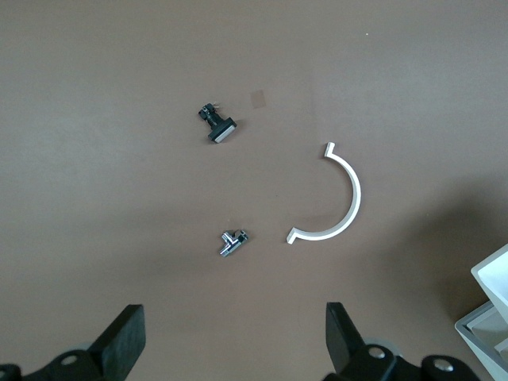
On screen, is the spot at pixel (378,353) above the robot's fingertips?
no
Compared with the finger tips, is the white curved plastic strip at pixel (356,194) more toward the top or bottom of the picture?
top
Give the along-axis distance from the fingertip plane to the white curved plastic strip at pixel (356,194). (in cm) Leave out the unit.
38.7
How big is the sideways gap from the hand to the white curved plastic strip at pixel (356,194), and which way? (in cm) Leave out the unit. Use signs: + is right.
18.8
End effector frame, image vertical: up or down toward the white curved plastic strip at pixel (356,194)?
up
